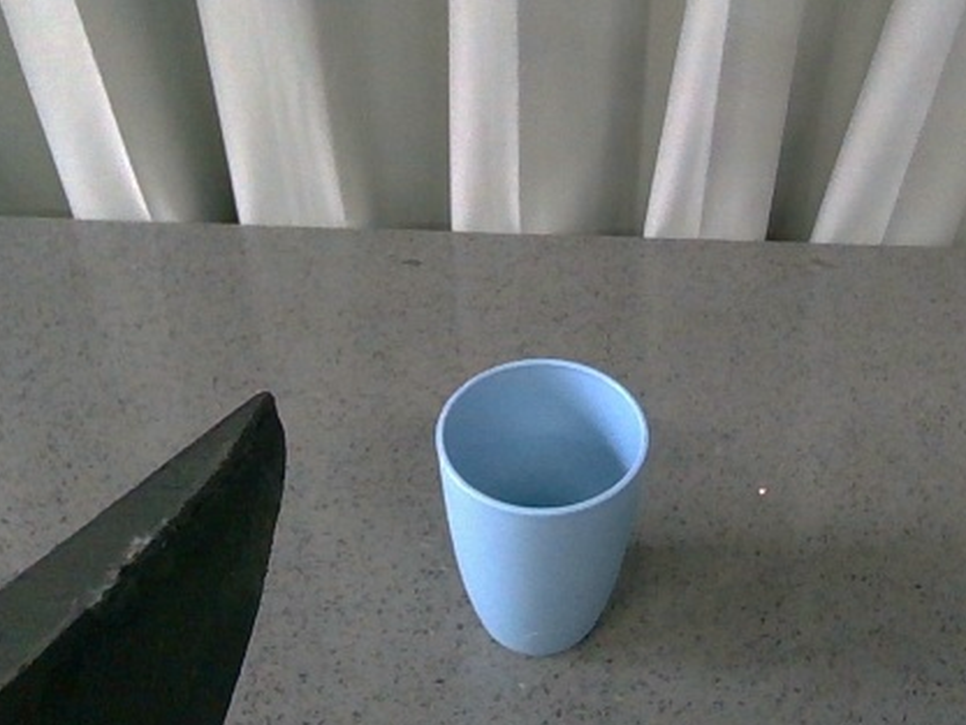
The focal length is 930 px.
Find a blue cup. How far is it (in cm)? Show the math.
Position in the image: (540, 438)
Edge pixels: (542, 360), (542, 654)
Span in the image = 654 − 360 = 294 px
Real span ≈ 11.8 cm
Distance from the camera = focal length × real span ÷ span in the image = 930 × 11.8 ÷ 294 = 37.3 cm
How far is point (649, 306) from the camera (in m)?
0.587
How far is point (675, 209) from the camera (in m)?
0.642
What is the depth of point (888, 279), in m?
0.621
